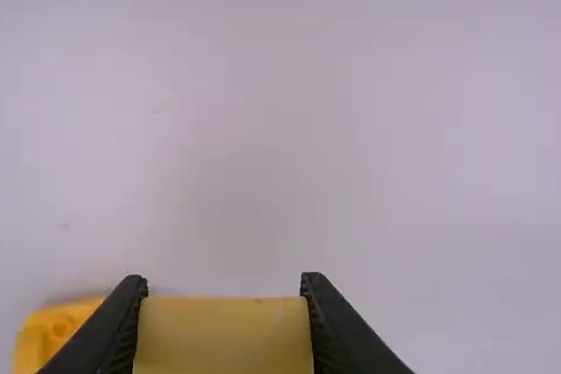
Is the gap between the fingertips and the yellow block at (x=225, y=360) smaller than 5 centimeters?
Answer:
yes
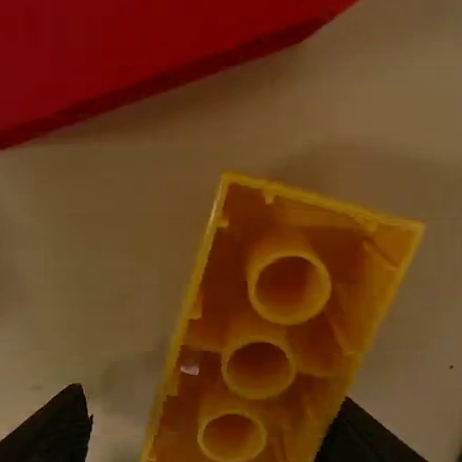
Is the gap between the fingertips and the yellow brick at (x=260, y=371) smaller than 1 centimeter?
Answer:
no
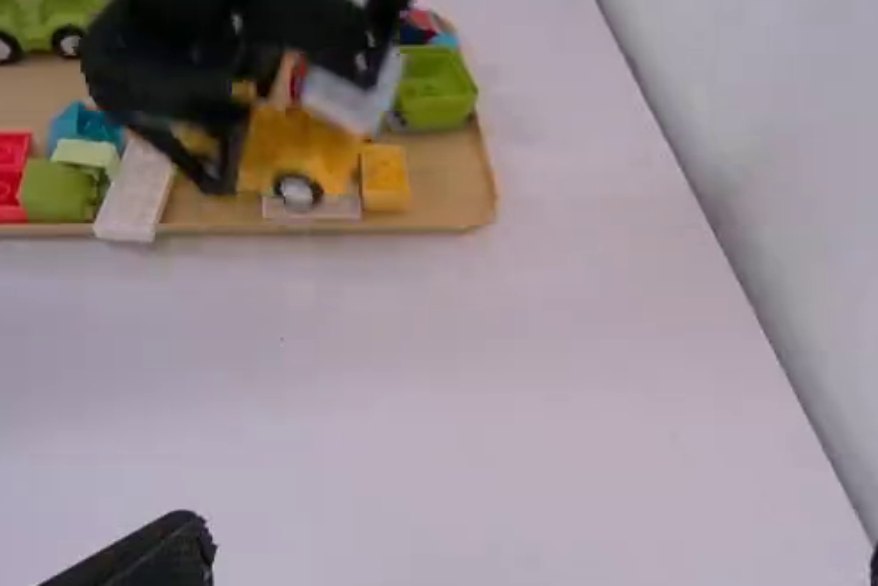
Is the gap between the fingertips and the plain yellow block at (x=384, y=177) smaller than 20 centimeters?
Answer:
no
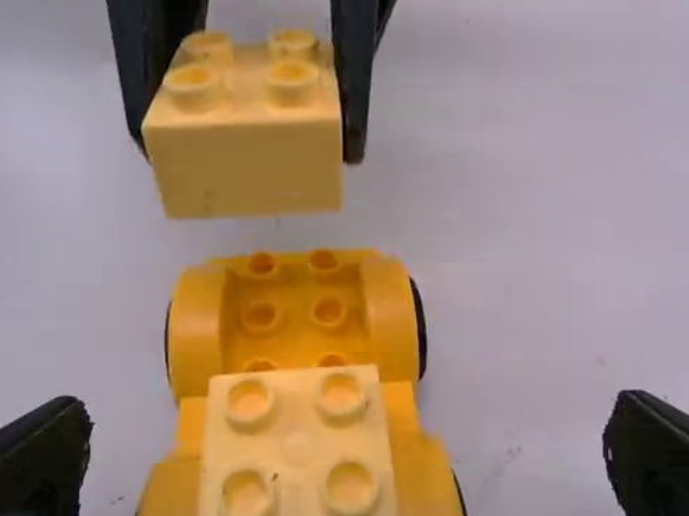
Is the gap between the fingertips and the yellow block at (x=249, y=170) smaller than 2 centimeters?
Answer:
no
